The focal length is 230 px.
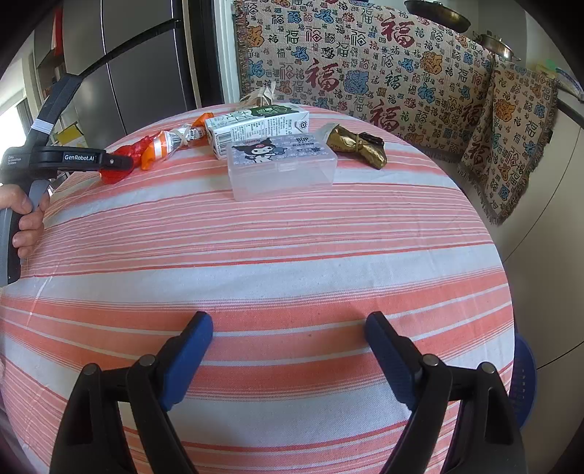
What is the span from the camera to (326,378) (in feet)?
0.319

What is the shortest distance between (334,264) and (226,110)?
1.099 ft

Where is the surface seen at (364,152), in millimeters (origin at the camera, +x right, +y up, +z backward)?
(79, 106, -214)

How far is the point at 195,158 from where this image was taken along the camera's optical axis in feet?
0.713

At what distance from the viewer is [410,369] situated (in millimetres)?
64

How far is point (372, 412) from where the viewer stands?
0.280ft

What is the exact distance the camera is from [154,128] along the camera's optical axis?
29.0 cm

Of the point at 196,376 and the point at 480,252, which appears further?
the point at 480,252

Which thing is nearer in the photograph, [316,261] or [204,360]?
[204,360]

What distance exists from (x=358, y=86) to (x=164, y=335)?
845 mm

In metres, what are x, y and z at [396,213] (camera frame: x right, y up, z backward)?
(0.089, 0.032, -0.171)

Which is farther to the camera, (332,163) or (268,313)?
(332,163)

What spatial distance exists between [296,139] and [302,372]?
0.592 ft

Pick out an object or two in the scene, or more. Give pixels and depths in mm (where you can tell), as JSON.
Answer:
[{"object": "crumpled gold wrapper", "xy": [358, 146], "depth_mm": 212}, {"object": "printed cover", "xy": [365, 73], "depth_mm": 545}, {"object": "red bag", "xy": [117, 175], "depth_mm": 189}, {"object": "blue basket", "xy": [526, 383]}, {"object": "clear plastic box", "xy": [281, 168]}]

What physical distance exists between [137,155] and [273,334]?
0.240 m

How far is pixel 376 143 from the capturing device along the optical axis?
21.9 centimetres

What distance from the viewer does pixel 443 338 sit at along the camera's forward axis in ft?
0.352

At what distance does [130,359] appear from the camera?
3.70 inches
